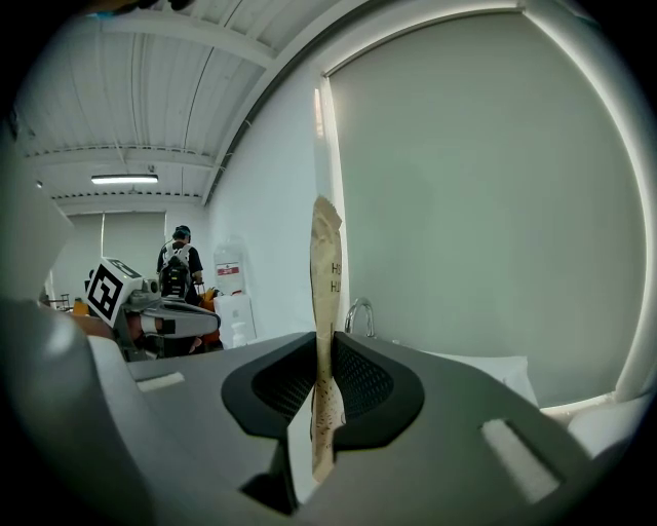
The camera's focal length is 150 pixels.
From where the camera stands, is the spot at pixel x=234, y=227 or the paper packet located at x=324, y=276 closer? paper packet located at x=324, y=276
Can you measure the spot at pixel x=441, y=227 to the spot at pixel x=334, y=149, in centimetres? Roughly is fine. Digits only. 69
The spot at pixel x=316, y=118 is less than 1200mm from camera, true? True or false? True
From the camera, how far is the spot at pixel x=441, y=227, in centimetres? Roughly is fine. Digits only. 49
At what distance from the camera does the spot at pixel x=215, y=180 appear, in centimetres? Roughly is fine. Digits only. 226
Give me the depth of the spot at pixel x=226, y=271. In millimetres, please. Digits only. 1208
